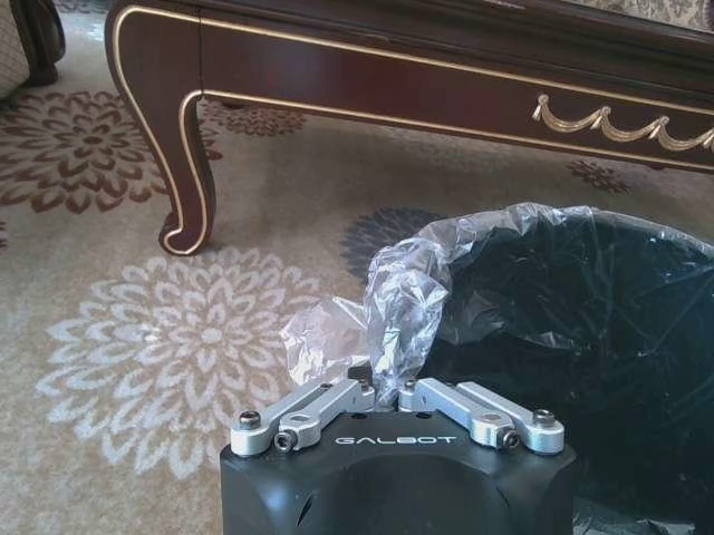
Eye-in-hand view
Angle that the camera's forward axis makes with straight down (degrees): 50
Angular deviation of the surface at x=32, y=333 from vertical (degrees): 90
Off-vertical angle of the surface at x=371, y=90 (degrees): 0
